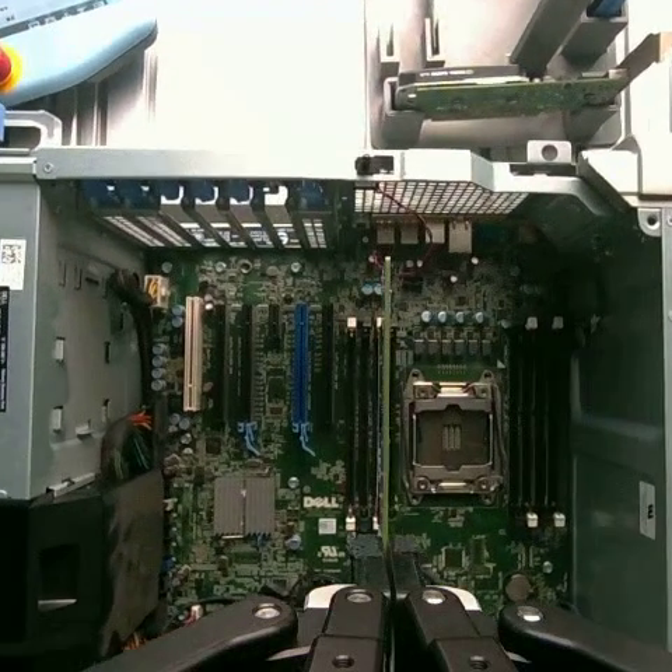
[request] Would the CPU socket @ (450, 419) make it through a 15cm-wide passage? Reply YES or NO.
[reply] YES.
[request] What's the z-distance of the motherboard @ (368, 395) from the camera?
[reply] 42.7cm.
